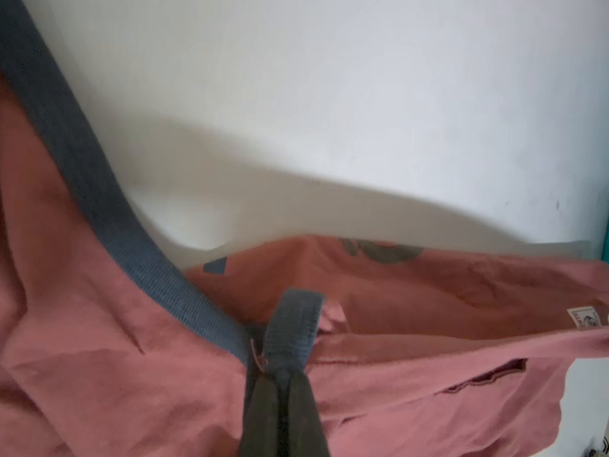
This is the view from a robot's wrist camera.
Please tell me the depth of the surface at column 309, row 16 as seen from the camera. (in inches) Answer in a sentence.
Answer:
From the lens, the surface at column 309, row 16 is about 6.2 in away.
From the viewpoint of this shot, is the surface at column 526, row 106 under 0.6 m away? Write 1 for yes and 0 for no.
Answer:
1
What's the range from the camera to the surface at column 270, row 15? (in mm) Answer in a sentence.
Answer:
Relative to the camera, the surface at column 270, row 15 sits at a depth of 148 mm.
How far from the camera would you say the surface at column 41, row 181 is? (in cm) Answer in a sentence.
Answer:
The surface at column 41, row 181 is at a depth of 10.3 cm.
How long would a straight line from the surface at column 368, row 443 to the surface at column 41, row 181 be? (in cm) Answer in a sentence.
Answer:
The straight-line distance between the surface at column 368, row 443 and the surface at column 41, row 181 is 24.0 cm.
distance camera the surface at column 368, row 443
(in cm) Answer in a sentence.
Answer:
The surface at column 368, row 443 appears at a camera distance of 21.5 cm.
